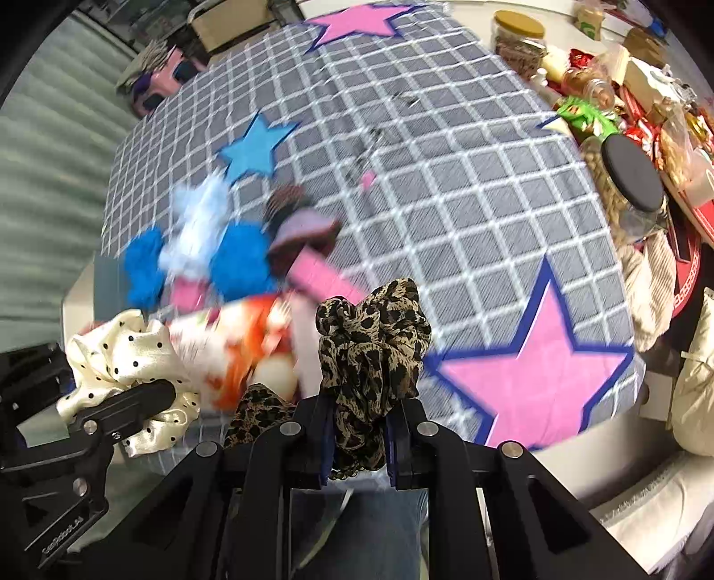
distance from camera to the leopard scrunchie at (375, 353)?
Options: 42.7 cm | 8.9 cm | 19.5 cm | 4.1 cm
8.9 cm
How far back from the spot at (562, 312) is the spot at (463, 166) along the optical axis?
Options: 19.2 cm | 10.5 cm | 5.7 cm | 3.1 cm
3.1 cm
What depth does the camera see the spot at (339, 404) at?
Options: 20.1 cm | 4.2 cm | 9.2 cm | 1.9 cm
9.2 cm
In this picture, how far from the camera is the pink star at (536, 362)?
Options: 20.8 cm | 30.2 cm
20.8 cm
What's the range from the camera to the spot at (158, 171)?
Options: 34.8 cm | 59.6 cm | 20.3 cm
34.8 cm
